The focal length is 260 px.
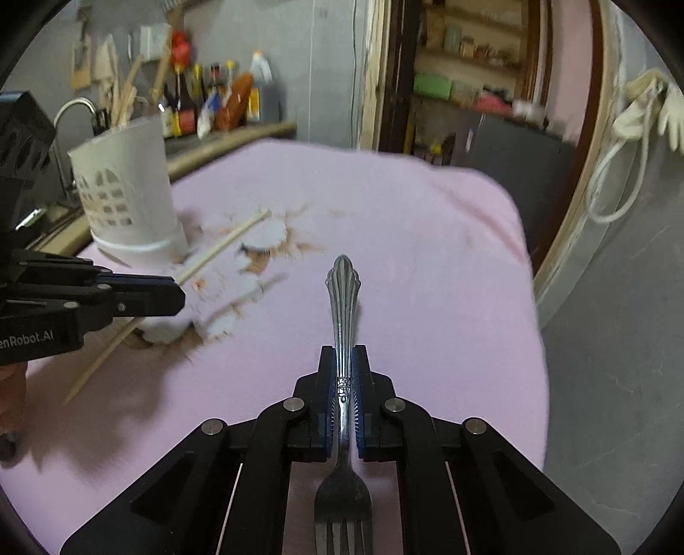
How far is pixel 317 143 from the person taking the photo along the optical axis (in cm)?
73.9

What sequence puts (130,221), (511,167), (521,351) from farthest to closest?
(511,167) > (130,221) > (521,351)

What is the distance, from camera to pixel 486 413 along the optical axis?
0.372 ft

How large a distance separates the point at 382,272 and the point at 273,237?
100 millimetres

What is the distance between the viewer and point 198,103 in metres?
0.610

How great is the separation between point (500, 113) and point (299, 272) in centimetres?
114.4

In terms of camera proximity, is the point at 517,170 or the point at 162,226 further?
the point at 517,170

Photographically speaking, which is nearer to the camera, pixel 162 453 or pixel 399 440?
pixel 399 440

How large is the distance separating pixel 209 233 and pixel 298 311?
0.133m

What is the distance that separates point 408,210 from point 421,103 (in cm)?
183.6

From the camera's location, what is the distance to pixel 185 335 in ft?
0.485

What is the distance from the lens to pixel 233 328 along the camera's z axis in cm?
15.6

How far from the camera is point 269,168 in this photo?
349 millimetres

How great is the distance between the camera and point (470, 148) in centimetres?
89.0

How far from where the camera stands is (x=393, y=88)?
1.003 meters

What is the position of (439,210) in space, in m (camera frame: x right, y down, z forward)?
(0.113, -0.084, 0.274)

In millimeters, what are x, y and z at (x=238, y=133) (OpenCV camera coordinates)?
(-275, -416, 596)
